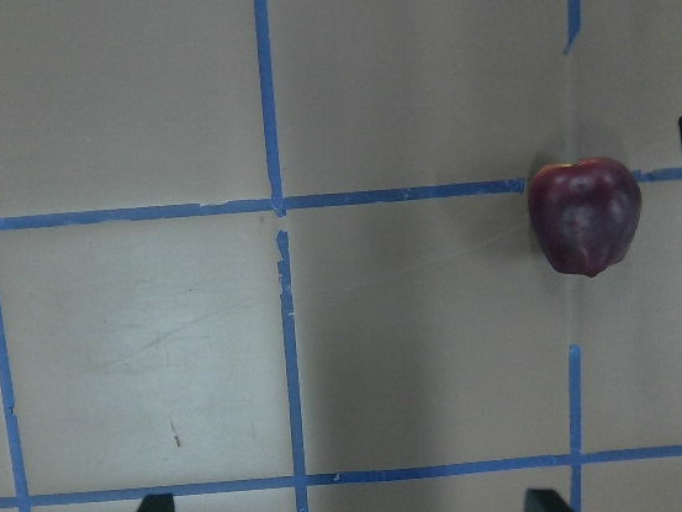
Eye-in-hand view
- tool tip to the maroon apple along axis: 256mm
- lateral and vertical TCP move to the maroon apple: 185mm right and 96mm up
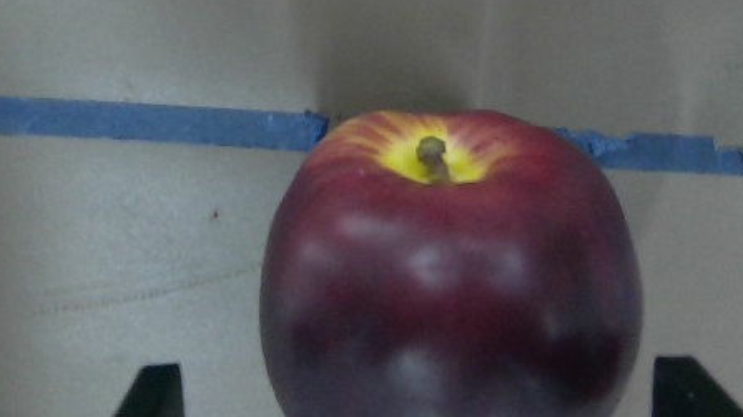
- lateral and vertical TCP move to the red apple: 4mm right and 29mm up
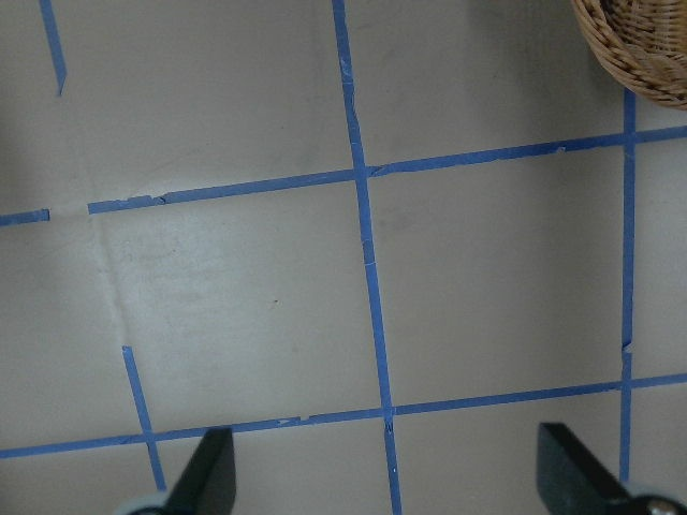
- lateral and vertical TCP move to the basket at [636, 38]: 221mm right and 207mm up
